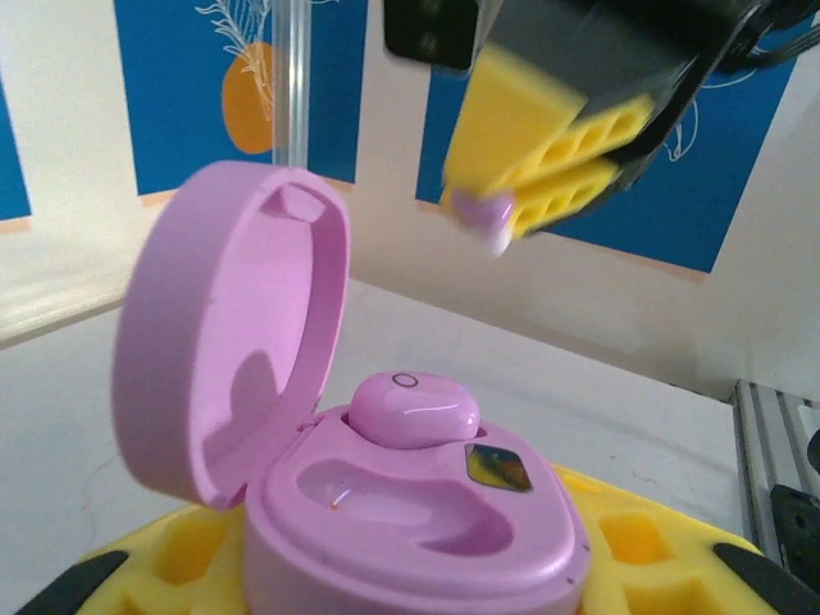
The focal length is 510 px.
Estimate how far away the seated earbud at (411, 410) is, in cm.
8.2
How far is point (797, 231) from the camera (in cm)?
56.4
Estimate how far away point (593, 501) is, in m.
0.073
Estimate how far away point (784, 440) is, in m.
0.537
